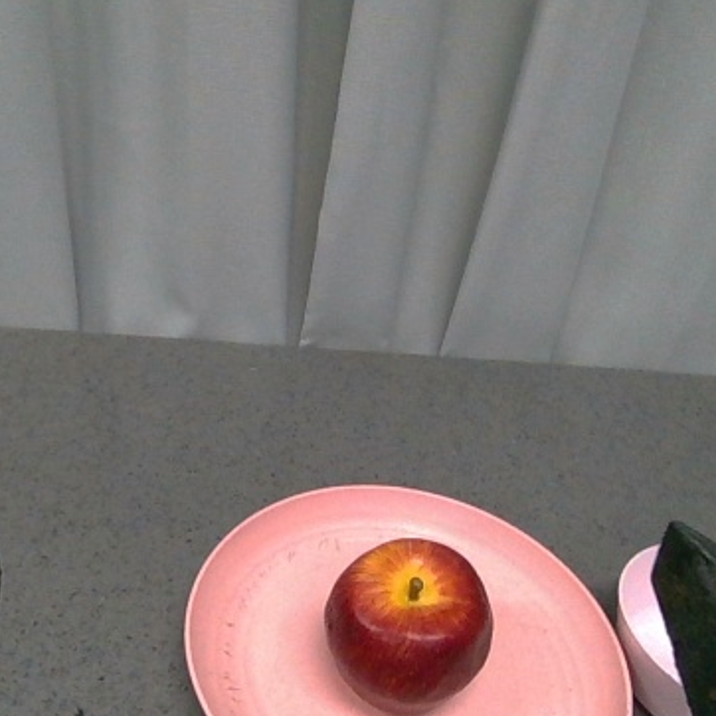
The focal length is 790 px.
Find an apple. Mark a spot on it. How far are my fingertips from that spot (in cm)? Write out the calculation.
Where the fingertips would meet: pixel (325, 547), depth ≈ 10.2 cm
Apple: pixel (408, 608), depth ≈ 36.7 cm
Ahead = object depth − fingertip depth = 36.7 − 10.2 = 26.5 cm
Right of the fingertips ≈ 6.6 cm
Down from the fingertips ≈ 7.7 cm
Total distance = √(ahead² + right² + down²) = √(26.5² + 6.6² + 7.7²) = 28.4 cm
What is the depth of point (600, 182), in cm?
62.2
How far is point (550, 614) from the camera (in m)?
0.443
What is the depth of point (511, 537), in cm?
47.7
